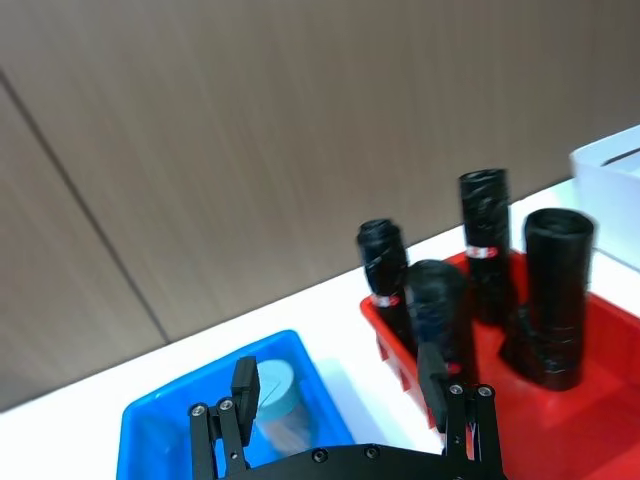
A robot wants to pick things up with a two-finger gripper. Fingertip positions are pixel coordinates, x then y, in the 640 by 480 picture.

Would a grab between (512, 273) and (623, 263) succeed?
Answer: Yes

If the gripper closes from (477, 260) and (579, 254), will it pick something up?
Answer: No

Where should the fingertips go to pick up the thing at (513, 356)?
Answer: [[499, 246], [625, 273]]

